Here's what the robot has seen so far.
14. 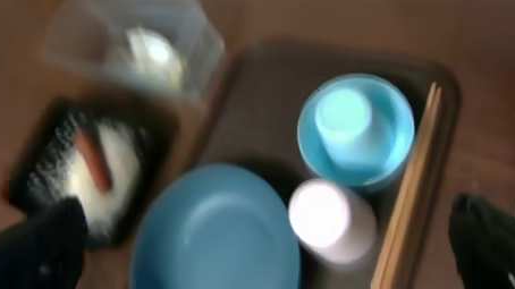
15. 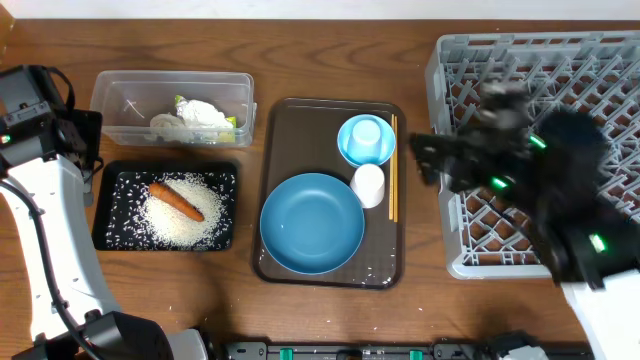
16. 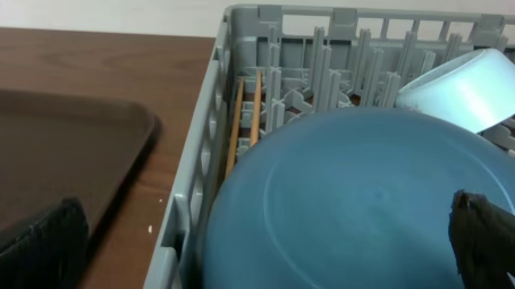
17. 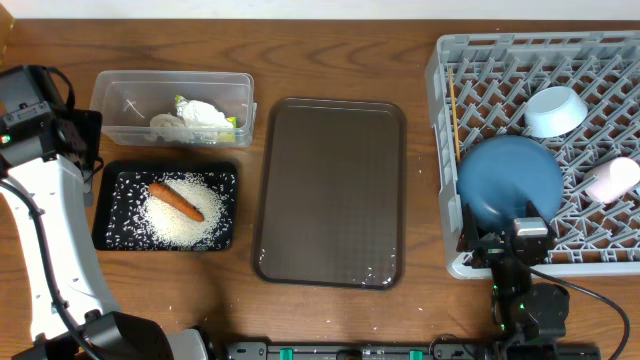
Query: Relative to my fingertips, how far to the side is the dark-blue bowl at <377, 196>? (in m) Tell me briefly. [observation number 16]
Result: Approximately 0.054 meters to the right.
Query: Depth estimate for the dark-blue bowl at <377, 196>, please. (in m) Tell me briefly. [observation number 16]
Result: That's 0.170 meters.
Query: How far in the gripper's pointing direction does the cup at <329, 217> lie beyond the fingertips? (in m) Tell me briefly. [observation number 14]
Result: 0.172 meters along the approach axis.
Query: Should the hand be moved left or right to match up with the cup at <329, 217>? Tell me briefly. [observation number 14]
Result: It's right for the cup at <329, 217>.
